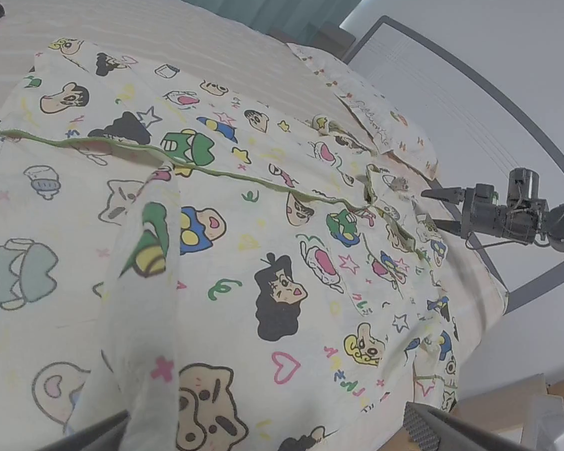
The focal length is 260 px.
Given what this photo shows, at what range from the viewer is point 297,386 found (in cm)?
13.4

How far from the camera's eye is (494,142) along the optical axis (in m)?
0.778

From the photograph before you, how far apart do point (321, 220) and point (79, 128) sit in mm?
234

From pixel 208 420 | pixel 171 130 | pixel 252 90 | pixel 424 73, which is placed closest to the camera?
pixel 208 420

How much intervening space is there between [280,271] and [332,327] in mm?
59

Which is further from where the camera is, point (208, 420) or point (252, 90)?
point (252, 90)

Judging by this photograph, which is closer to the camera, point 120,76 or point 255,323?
point 255,323

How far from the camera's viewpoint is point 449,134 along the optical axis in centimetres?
91.4

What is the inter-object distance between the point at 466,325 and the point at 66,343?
53.1cm

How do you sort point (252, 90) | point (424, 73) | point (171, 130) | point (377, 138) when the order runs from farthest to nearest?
point (424, 73) → point (377, 138) → point (252, 90) → point (171, 130)

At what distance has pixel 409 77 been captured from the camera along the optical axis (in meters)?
1.067

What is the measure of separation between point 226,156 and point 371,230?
0.641 feet

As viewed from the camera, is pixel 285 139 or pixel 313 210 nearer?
pixel 313 210

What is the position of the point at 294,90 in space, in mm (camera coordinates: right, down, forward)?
(32, -338, 624)

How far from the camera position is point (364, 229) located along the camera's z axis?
0.312 metres

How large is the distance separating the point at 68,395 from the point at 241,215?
164 mm

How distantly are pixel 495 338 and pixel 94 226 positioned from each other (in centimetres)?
111.5

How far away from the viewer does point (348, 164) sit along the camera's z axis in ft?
1.349

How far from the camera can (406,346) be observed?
0.202 metres

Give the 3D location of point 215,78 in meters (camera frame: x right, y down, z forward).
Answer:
(-0.104, -0.240, 0.393)

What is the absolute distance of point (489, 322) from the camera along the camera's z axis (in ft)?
1.623

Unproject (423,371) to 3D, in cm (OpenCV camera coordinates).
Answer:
(13.9, 13.5, 20.3)

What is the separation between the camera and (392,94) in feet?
3.691
